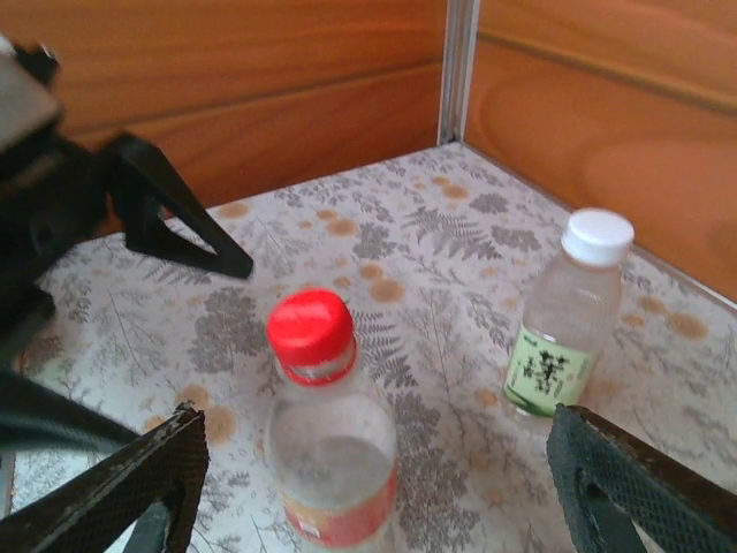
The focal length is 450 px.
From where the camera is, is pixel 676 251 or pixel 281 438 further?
pixel 676 251

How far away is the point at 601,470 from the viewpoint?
0.246 feet

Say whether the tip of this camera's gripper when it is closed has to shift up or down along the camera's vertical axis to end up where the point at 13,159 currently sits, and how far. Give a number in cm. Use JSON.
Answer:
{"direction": "up", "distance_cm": 7.9}

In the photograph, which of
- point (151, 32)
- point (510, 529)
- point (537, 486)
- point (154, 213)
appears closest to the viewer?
point (154, 213)

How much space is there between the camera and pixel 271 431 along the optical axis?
19.6cm

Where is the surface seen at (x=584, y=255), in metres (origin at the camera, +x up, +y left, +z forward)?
(0.016, -0.133, 0.277)

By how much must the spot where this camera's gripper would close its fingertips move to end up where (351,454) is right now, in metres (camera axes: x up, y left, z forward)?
(-0.040, 0.010, 0.091)

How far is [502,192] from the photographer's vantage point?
0.700 m

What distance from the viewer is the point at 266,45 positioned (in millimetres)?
654

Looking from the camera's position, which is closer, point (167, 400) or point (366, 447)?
point (366, 447)

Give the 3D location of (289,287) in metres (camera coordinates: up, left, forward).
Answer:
(-0.008, 0.098, 0.545)

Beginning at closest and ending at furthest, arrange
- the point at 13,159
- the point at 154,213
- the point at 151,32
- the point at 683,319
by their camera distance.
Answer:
the point at 13,159 < the point at 154,213 < the point at 683,319 < the point at 151,32

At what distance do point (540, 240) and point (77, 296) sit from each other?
59.5 cm

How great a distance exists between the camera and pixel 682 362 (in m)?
0.446

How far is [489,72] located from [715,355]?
22.08 inches

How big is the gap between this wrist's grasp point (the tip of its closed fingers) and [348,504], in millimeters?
119

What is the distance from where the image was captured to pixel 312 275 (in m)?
0.559

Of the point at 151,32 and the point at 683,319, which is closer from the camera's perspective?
the point at 683,319

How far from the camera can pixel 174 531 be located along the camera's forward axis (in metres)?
0.081

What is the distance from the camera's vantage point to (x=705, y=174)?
52.2 cm

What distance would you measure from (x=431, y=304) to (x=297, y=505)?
34.3 cm

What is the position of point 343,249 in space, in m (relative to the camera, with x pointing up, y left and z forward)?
(0.042, 0.035, 0.600)

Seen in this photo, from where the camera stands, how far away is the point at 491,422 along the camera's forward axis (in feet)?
1.314

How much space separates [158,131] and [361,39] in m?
0.348

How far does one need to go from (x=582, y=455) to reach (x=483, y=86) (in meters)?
0.830

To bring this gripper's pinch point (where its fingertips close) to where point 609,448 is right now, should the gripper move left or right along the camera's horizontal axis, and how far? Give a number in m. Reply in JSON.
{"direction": "right", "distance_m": 0.037}

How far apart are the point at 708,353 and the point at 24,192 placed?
0.569 metres
